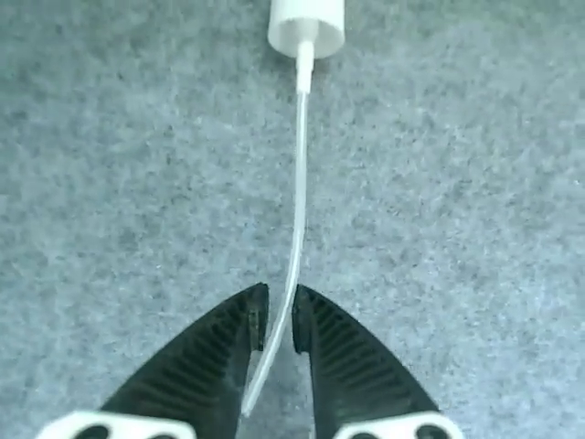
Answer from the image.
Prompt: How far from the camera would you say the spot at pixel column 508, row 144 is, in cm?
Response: 14.3 centimetres.

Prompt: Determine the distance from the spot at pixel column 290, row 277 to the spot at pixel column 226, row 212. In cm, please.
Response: 3.0 centimetres.

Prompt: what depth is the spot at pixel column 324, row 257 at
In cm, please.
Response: 13.7 centimetres.

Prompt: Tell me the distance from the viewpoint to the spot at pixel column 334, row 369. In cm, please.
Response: 9.2 centimetres.

